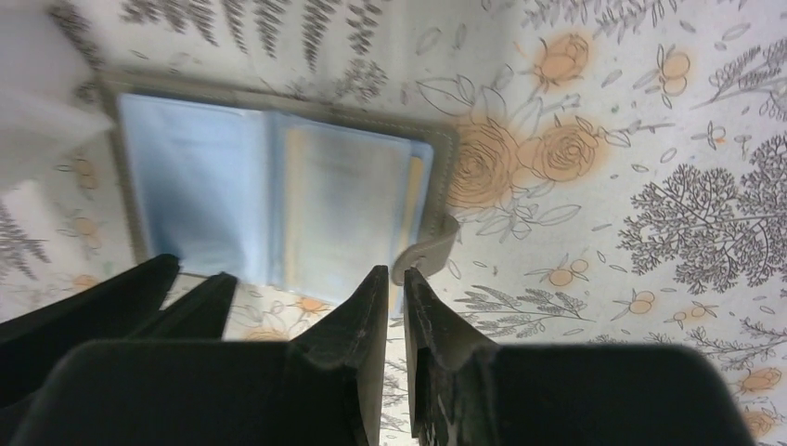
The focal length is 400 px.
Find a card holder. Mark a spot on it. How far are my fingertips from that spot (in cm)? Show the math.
Where the fingertips would meet: pixel (395, 277), depth ≈ 14.9 cm
Card holder: pixel (299, 176), depth ≈ 18.8 cm
Ahead = object depth - fingertip depth = 18.8 - 14.9 = 3.9 cm
Right of the fingertips ≈ -4.5 cm
Down from the fingertips ≈ -4.2 cm
Distance = sqrt(ahead^2 + right^2 + down^2) = sqrt(3.9^2 + (-4.5)^2 + (-4.2)^2) = 7.3 cm
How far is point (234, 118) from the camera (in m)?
0.174
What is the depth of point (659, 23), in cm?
15.4
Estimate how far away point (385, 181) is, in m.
0.182
